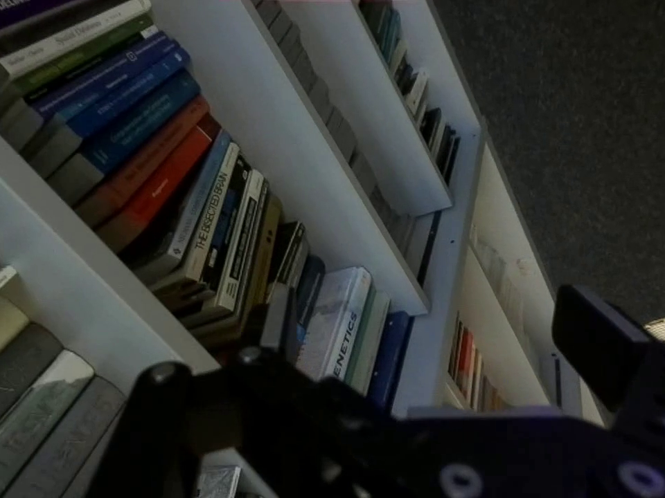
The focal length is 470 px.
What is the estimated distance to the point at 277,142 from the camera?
71.6cm

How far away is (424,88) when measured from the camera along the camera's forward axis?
1.277m

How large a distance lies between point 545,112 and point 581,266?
61.1 cm

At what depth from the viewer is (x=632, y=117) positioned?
1304 mm

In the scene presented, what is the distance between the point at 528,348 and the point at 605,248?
45.7 cm

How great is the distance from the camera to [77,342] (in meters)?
0.440

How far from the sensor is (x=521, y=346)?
4.262ft

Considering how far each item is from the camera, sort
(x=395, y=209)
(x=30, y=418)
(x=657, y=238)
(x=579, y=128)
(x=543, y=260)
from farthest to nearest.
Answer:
(x=543, y=260)
(x=657, y=238)
(x=579, y=128)
(x=395, y=209)
(x=30, y=418)

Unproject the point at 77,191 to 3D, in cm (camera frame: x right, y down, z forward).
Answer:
(-29.4, -6.6, 54.8)

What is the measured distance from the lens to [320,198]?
29.76 inches

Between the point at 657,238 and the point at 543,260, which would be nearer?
the point at 657,238

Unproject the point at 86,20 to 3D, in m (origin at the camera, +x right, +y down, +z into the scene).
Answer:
(-0.283, -0.264, 0.547)

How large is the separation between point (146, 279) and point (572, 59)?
1.213 meters

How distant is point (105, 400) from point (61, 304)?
4.73 inches

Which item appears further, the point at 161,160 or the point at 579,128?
the point at 579,128

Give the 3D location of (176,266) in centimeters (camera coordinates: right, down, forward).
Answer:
(-19.8, 2.3, 60.7)

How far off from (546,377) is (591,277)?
407mm

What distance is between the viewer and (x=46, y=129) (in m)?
0.504

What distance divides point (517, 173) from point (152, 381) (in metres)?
1.570

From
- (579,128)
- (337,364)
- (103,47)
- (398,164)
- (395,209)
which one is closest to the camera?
(103,47)

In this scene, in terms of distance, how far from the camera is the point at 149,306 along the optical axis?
38.6cm

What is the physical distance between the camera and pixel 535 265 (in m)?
1.633

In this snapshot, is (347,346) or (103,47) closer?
(103,47)
